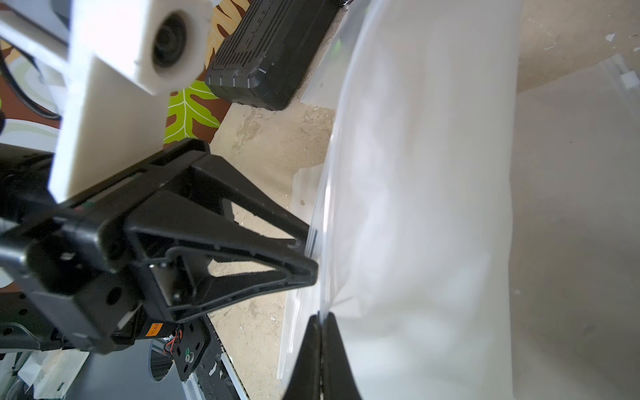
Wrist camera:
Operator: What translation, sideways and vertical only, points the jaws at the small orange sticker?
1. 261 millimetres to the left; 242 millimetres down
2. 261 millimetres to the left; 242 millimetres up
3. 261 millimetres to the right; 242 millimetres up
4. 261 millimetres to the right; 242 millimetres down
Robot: 1
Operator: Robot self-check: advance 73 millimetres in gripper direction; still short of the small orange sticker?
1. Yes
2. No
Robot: 1
